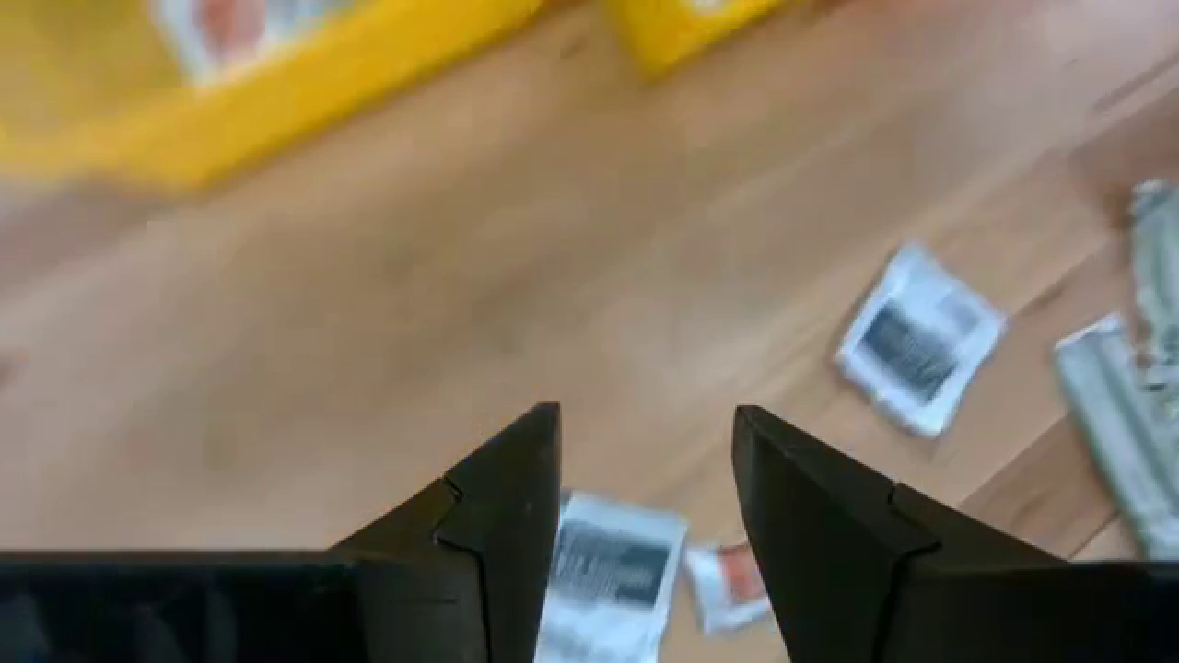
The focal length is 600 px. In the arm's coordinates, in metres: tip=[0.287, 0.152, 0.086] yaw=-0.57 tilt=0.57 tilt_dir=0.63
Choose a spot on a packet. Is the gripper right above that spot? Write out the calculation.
Packet: pixel (927, 330)
Spot straight below the gripper: (565, 443)
Offset right in the image ≈ 0.133 m
Offset up in the image ≈ 0.040 m
Image right, in the arm's axes = (cos(yaw), sin(yaw)) = (cos(-0.57), sin(-0.57)) = (0.842, -0.540)
Image up, in the arm's axes = (-sin(yaw), cos(yaw)) = (0.540, 0.842)
Move = offset right × image right + offset up × image up = 0.133 × (0.842, -0.540) + 0.040 × (0.540, 0.842) = (0.134, -0.038) m
Target = tip + move = (0.287, 0.152) + (0.134, -0.038) = (0.421, 0.114) m
Length of the move = √(0.134² + (-0.038)²) = 0.139 m
Lined up (within 0.02 m)? 0.139 ≥ 0.02, so no
